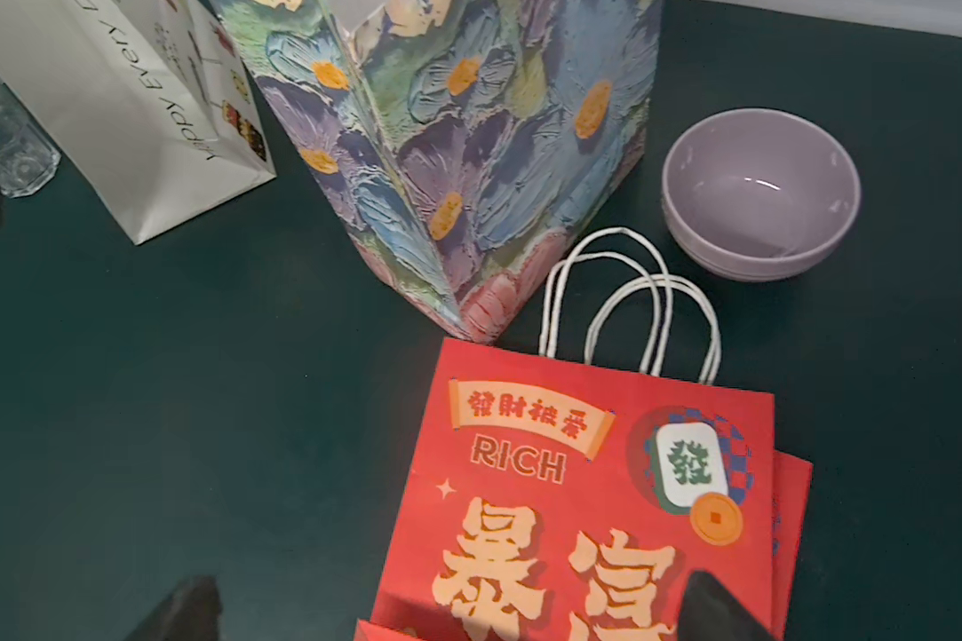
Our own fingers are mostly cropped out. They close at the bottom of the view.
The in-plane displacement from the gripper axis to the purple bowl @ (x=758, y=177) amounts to 22.7 cm to the right and 5.1 cm down.
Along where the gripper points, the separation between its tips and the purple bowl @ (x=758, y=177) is 35.6 cm.
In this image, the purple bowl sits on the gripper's right.
